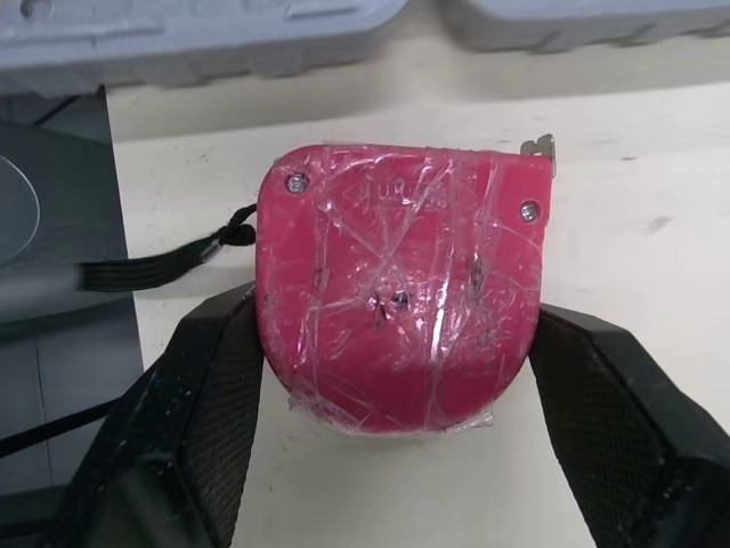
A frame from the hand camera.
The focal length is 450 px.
Input: What distance is the tape measure from the camera at? Use centimetres. No need to be exact.
Output: 9 cm
Input: Before I do anything, I need to know how wide the tape measure is. Use centimetres. No need to be exact.
Output: 6 cm
